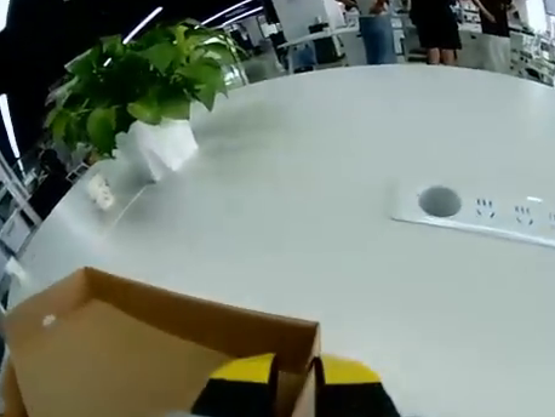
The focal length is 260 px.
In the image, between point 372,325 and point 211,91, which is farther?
point 211,91

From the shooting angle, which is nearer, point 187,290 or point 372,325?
point 372,325

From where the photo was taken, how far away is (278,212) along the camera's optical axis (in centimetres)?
26.3

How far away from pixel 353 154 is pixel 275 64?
5102 mm

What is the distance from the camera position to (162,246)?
29.4 cm

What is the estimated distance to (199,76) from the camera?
0.349m

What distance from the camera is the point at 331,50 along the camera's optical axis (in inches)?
140.42

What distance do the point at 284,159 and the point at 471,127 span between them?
274mm

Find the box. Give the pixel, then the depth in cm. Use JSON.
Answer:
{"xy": [114, 361], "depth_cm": 15.5}

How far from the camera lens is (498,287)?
122mm

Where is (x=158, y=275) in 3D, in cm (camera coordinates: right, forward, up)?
(-13.5, 25.7, -7.2)

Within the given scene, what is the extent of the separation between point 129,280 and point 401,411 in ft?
0.713

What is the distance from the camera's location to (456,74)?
448 millimetres

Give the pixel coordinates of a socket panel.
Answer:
(514, 220)

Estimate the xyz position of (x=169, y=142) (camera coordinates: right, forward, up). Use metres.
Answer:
(-0.199, 0.430, 0.125)

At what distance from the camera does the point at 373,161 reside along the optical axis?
27.4 cm

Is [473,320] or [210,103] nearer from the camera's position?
[473,320]

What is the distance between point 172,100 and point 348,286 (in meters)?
0.368

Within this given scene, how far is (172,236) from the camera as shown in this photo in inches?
11.85
